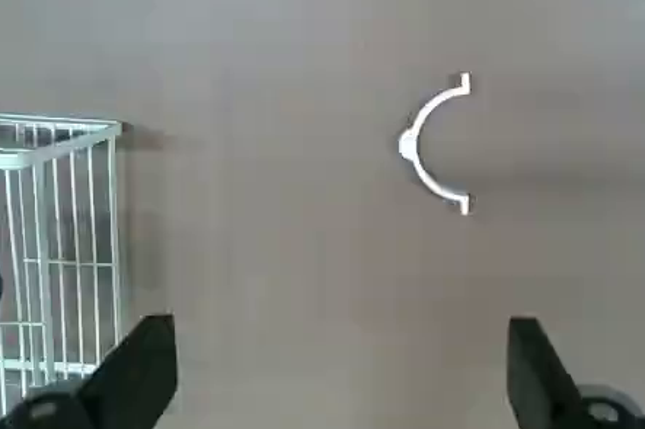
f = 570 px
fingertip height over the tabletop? I'd estimate 46.4 centimetres.
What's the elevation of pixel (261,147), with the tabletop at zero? Its height is 0.0 centimetres.
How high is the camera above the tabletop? It's 60.9 centimetres up.
